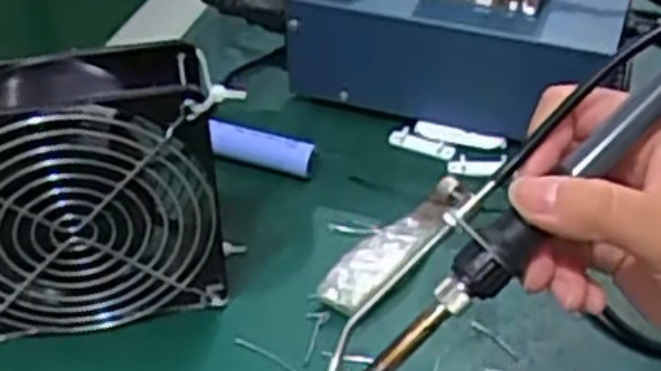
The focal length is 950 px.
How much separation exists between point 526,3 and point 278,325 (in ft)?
0.692

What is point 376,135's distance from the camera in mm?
529

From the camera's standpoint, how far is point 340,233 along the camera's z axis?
0.476 m

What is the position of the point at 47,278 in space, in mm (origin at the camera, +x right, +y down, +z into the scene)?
(-119, 39, 405)

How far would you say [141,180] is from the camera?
1.258ft

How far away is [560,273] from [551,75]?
17.5cm

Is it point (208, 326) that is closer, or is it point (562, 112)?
point (562, 112)

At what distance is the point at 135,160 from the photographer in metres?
0.377

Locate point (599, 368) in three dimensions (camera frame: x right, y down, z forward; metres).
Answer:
(0.117, 0.080, 0.414)

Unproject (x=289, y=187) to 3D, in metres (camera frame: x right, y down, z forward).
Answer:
(-0.022, 0.001, 0.503)

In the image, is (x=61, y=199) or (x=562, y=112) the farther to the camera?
(x=61, y=199)

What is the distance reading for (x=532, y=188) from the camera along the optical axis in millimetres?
322

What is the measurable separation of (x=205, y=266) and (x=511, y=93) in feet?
0.616

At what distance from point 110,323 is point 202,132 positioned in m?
0.108

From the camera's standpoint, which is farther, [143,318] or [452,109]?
[452,109]

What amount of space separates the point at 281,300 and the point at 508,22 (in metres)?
0.183

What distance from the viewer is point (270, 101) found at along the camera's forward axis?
1.833ft

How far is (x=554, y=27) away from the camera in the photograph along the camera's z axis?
483 mm

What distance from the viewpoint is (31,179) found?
0.371 m

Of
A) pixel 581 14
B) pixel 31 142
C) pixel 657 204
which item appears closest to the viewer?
pixel 657 204

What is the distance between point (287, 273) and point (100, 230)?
10.3 cm

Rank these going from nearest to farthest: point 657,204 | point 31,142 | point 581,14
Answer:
point 657,204 → point 31,142 → point 581,14

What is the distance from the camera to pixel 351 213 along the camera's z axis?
0.487 metres
